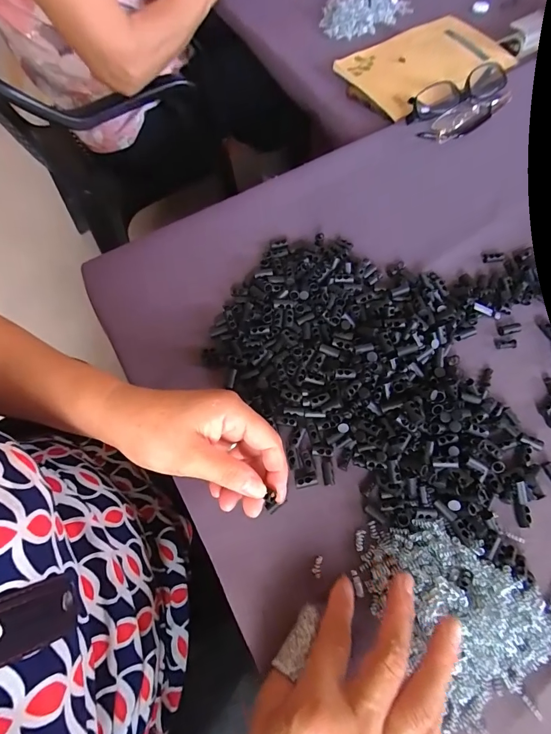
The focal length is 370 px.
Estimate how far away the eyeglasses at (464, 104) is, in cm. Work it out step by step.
Opposite edges: (406, 122), (507, 82)
Actual size ≈ 13.1 cm
Size in pixels = √((507 - 406)² + (122 - 82)²) = 109 px
Distance = focal length · actual size / size in pixels = 370 · 13.1 / 109 = 44.5 cm
